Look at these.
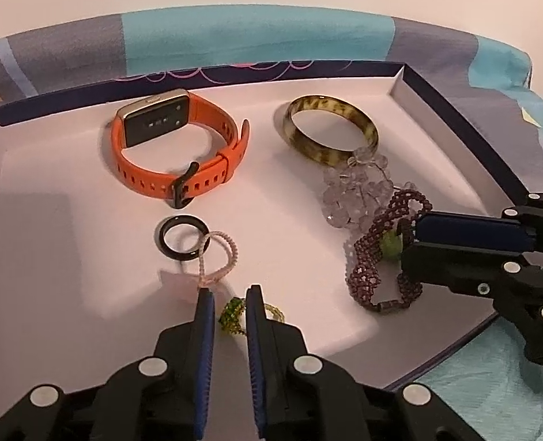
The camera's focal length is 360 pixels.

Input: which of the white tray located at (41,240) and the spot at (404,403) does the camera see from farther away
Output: white tray located at (41,240)
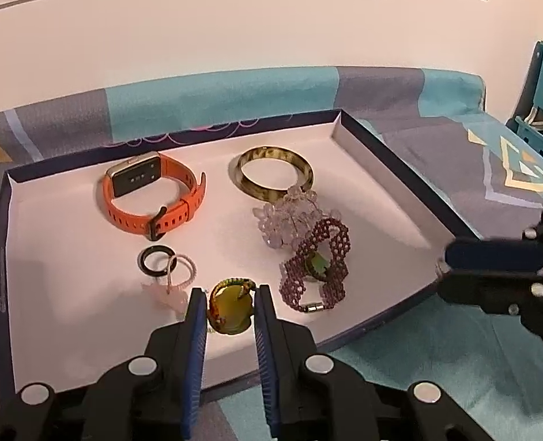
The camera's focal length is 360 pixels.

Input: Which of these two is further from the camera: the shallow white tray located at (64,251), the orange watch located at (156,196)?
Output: orange watch
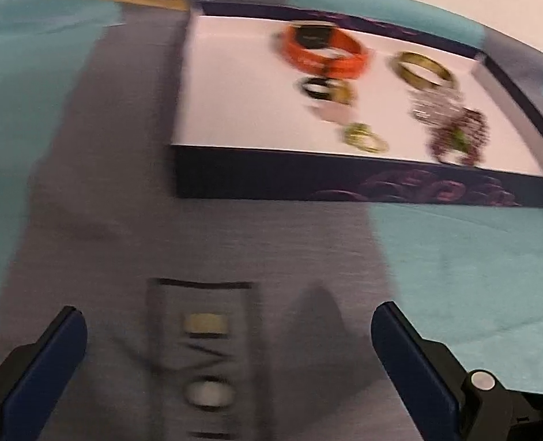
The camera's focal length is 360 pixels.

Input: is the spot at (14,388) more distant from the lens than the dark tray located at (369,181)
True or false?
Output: false
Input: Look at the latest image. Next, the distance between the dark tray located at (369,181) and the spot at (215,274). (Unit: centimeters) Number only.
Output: 8.2
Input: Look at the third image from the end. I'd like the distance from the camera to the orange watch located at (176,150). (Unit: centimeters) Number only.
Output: 18.4
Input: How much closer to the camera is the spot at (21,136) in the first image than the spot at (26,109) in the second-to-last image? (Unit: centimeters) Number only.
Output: 8.0
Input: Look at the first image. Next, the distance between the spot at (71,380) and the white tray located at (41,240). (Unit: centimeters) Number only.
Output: 6.7
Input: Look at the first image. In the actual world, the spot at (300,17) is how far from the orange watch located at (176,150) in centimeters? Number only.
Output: 16.9
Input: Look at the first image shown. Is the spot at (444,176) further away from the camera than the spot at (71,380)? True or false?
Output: true
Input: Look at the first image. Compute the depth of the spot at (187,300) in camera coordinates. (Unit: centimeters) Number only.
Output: 13.6
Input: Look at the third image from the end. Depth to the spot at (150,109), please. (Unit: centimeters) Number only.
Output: 16.9
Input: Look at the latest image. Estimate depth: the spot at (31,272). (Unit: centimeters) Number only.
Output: 12.0
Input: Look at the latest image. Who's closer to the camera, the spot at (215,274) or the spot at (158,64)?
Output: spot at (215,274)
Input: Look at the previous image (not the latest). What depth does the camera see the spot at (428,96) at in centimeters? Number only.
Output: 48.0
